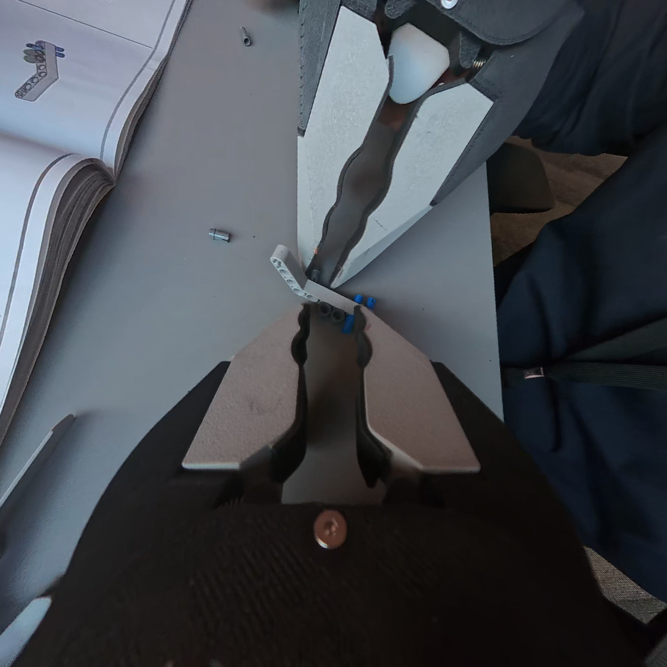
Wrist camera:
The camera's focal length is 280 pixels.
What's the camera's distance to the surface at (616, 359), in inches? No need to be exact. 8 inches
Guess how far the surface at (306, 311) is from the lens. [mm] 125 millimetres
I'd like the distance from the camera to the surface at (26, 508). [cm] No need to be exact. 11 centimetres
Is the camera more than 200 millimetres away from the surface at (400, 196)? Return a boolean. false
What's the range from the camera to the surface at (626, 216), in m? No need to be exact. 0.21 metres
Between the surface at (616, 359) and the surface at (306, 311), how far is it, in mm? 232 millimetres
